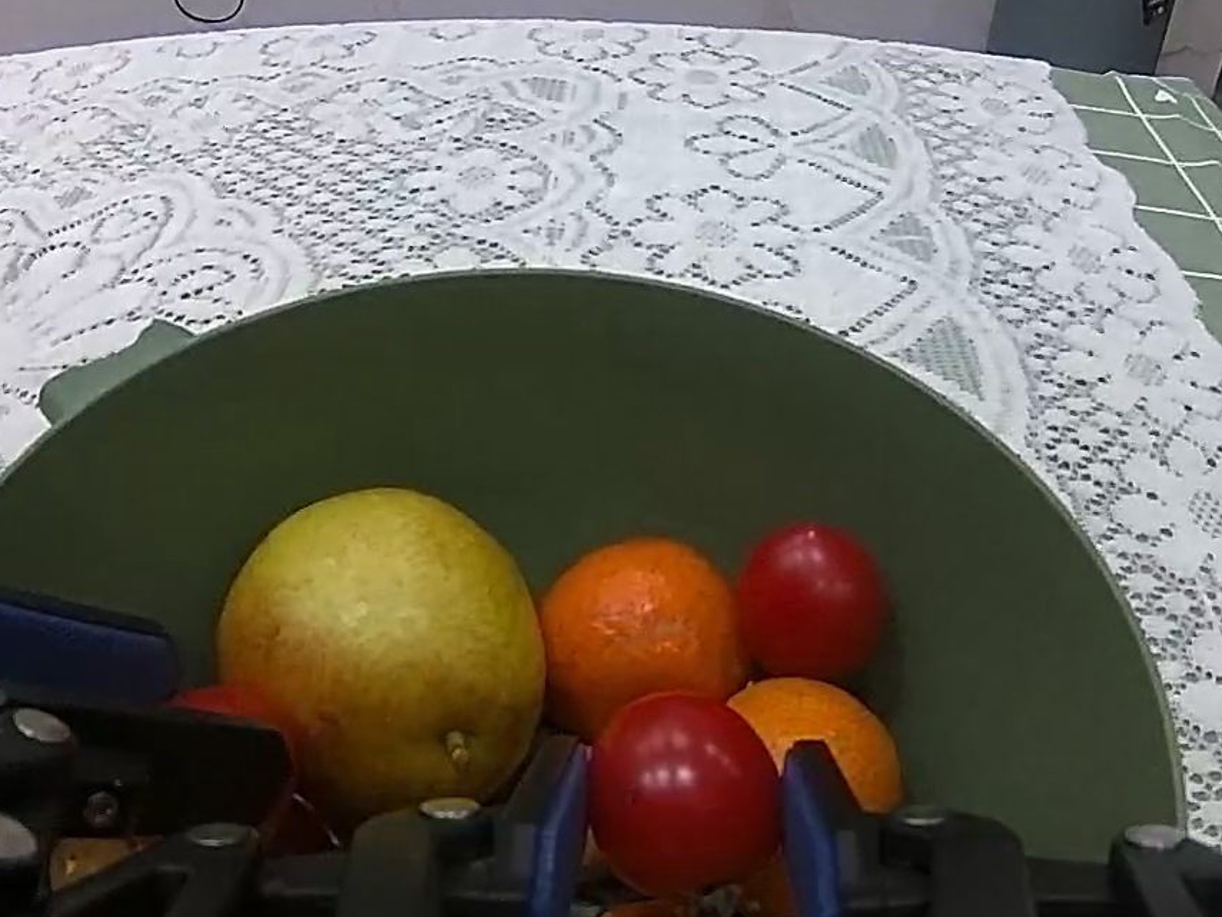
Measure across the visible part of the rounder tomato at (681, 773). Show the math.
Actual span: about 2.8 cm
Endpoints: (678, 692), (687, 895)
Apparent span = sqrt((687 - 678)^2 + (895 - 692)^2) = 203 px
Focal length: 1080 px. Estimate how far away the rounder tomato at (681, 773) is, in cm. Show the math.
Distance = focal length * actual span / apparent span = 1080 * 2.8 / 203 = 14.9 cm
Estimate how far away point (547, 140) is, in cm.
41.7
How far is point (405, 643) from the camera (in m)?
0.173
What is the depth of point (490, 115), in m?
0.432
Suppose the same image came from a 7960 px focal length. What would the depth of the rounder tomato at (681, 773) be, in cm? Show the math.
Distance = focal length * actual span / apparent span = 7960 * 2.8 / 203 = 109.8 cm
